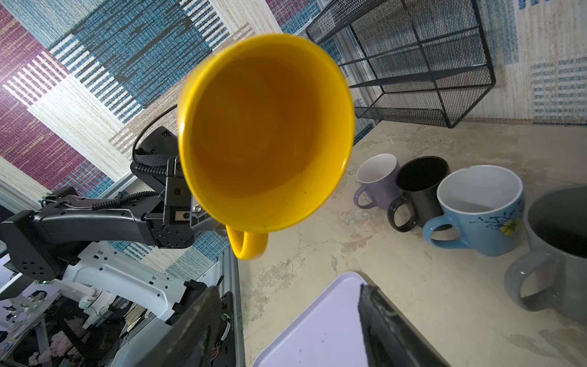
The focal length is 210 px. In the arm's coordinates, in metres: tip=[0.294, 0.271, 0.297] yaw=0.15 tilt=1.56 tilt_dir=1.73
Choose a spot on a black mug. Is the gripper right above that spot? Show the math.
Black mug: at (420, 175)
Going straight down, the gripper lands: below the picture
Error right in the picture ≈ 0.158 m
Error up in the picture ≈ 0.285 m
Picture right, in the arm's axes = (cos(yaw), sin(yaw)) = (cos(0.15), sin(0.15)) = (0.989, 0.149)
Picture up, in the arm's axes = (-sin(yaw), cos(yaw)) = (-0.149, 0.989)
Move = error right * picture right + error up * picture up = 0.158 * (0.989, 0.149) + 0.285 * (-0.149, 0.989) = (0.114, 0.305) m
Goal = tip + move = (0.294, 0.271) + (0.114, 0.305) = (0.408, 0.576) m
Length of the move = sqrt(0.114^2 + 0.305^2) = 0.326 m
Lined up (within 0.02 m)? 0.326 >= 0.02, so no
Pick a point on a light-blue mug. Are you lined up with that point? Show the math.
Light-blue mug: at (480, 194)
Going straight down, the gripper lands: below the picture
Error right in the picture ≈ 0.192 m
Error up in the picture ≈ 0.194 m
Picture right, in the arm's axes = (cos(yaw), sin(yaw)) = (cos(0.15), sin(0.15)) = (0.989, 0.149)
Picture up, in the arm's axes = (-sin(yaw), cos(yaw)) = (-0.149, 0.989)
Move = error right * picture right + error up * picture up = 0.192 * (0.989, 0.149) + 0.194 * (-0.149, 0.989) = (0.161, 0.220) m
Goal = tip + move = (0.294, 0.271) + (0.161, 0.220) = (0.455, 0.491) m
Length of the move = sqrt(0.161^2 + 0.220^2) = 0.273 m
Lined up (within 0.02 m)? 0.273 >= 0.02, so no
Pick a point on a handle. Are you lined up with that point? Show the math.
Handle: at (400, 200)
Going straight down, the gripper lands: below the picture
Error right in the picture ≈ 0.100 m
Error up in the picture ≈ 0.237 m
Picture right, in the arm's axes = (cos(yaw), sin(yaw)) = (cos(0.15), sin(0.15)) = (0.989, 0.149)
Picture up, in the arm's axes = (-sin(yaw), cos(yaw)) = (-0.149, 0.989)
Move = error right * picture right + error up * picture up = 0.100 * (0.989, 0.149) + 0.237 * (-0.149, 0.989) = (0.064, 0.249) m
Goal = tip + move = (0.294, 0.271) + (0.064, 0.249) = (0.358, 0.520) m
Length of the move = sqrt(0.064^2 + 0.249^2) = 0.257 m
Lined up (within 0.02 m)? 0.257 >= 0.02, so no
